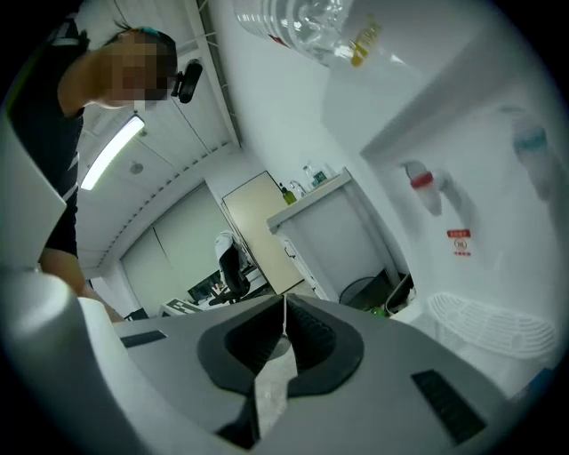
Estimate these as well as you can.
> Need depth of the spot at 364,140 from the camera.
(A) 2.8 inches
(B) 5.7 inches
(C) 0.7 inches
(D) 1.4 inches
(B)
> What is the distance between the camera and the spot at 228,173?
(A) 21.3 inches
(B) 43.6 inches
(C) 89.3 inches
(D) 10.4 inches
(C)
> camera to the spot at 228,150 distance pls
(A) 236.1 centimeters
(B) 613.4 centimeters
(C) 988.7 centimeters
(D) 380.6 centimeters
(A)
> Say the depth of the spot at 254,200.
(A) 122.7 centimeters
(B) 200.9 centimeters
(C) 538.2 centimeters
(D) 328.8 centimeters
(B)
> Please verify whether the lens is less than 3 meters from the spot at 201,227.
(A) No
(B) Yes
(B)
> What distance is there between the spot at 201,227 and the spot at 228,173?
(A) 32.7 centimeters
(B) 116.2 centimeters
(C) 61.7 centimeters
(B)
